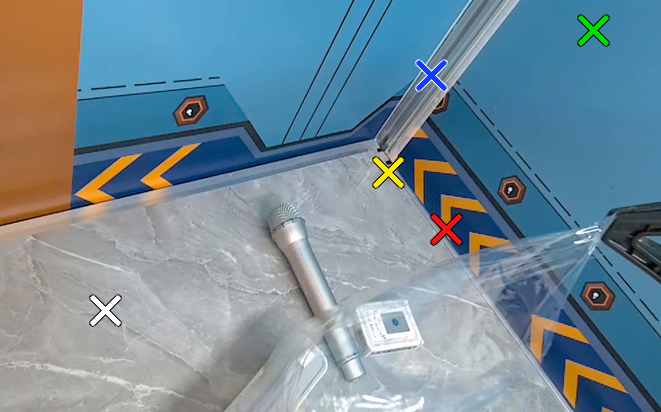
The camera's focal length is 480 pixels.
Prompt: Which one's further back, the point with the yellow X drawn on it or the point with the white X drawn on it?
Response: The point with the yellow X drawn on it.

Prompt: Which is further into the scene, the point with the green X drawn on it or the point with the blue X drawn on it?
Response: The point with the blue X drawn on it.

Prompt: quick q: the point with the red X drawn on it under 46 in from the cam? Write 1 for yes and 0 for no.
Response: 1

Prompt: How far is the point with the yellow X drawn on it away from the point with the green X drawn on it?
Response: 13.6 in.

